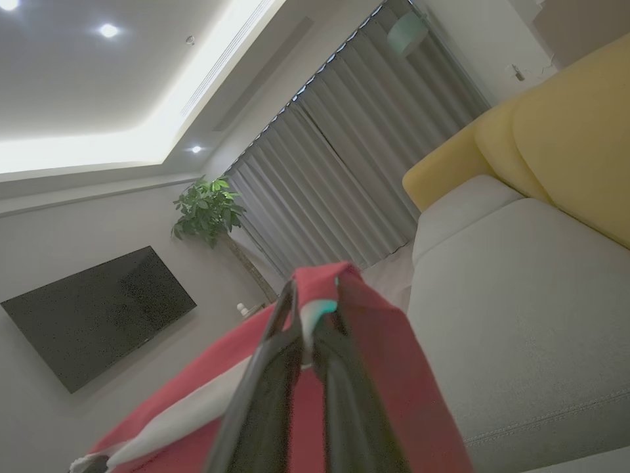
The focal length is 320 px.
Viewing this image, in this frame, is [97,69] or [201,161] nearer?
[97,69]

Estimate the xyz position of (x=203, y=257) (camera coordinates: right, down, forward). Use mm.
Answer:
(-1207, 226, 3467)

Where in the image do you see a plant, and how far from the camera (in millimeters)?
[209,207], 3405 millimeters

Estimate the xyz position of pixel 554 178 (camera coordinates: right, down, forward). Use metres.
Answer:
(0.759, -0.183, 1.045)

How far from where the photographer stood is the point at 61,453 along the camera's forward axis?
5.663 feet

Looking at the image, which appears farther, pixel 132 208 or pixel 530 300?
pixel 132 208

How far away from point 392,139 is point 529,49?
6.514 feet

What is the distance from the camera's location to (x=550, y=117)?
0.824 m

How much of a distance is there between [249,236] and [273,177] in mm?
856

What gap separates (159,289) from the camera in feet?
9.078

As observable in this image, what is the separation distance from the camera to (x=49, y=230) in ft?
8.110

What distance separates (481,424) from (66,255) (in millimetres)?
2964

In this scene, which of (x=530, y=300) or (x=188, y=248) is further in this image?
(x=188, y=248)

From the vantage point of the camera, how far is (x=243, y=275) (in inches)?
146.90

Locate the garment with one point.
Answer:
(391, 374)

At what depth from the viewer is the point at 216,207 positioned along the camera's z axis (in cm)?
343.6

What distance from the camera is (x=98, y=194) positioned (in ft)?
9.720

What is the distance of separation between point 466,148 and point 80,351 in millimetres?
3072

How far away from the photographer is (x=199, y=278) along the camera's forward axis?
3.264 meters

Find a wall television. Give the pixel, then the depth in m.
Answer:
(94,316), 2.253 m
